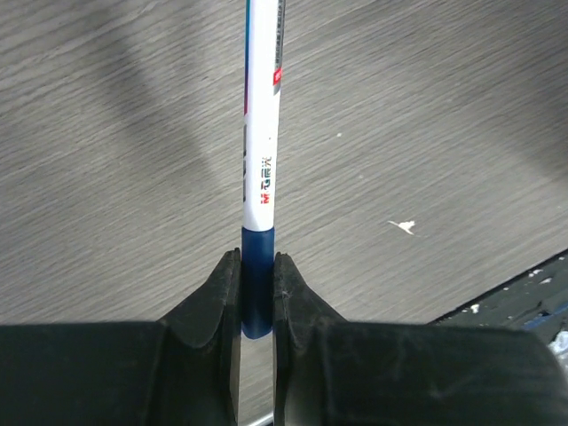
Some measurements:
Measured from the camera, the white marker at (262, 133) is 0.113 m away.
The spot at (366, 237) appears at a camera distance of 0.245 m.
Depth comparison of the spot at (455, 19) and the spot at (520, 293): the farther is the spot at (520, 293).
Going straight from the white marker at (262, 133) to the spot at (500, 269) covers 0.264 m.
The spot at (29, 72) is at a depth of 0.148 m.
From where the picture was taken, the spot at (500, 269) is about 0.302 m away.
